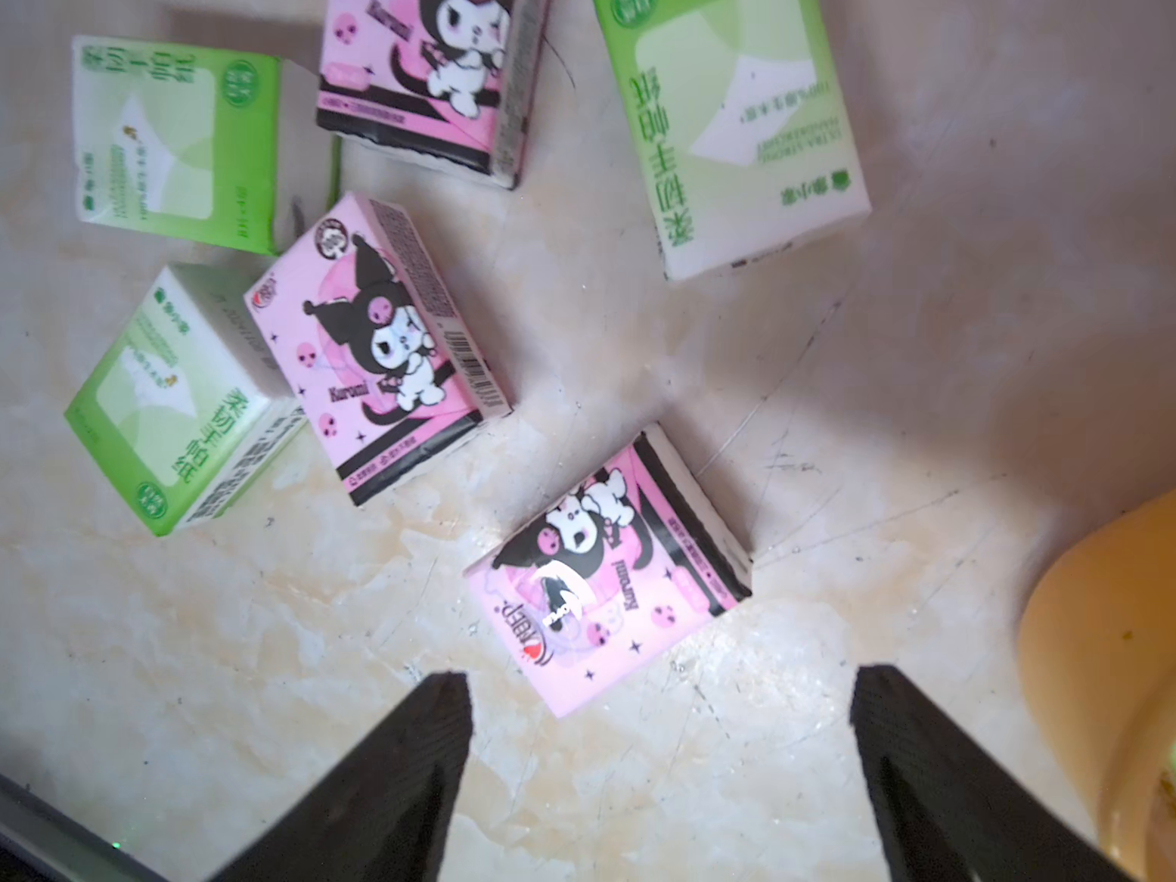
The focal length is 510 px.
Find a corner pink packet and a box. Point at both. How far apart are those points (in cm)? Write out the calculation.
Corner pink packet: pixel (350, 306), depth ≈ 15.1 cm
Box: pixel (718, 41), depth ≈ 12.2 cm
Gap across the image ≈ 11.8 cm
Depth gap = 15.1 - 12.2 = 2.9 cm
Straight-line distance = √(gap across the image² + depth gap²) = √(11.8² + 2.9²) = 12.2 cm
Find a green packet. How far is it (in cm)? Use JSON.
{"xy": [204, 155], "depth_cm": 15.2}
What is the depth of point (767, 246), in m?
0.127
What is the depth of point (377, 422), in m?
0.155
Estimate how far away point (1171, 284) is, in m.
0.136
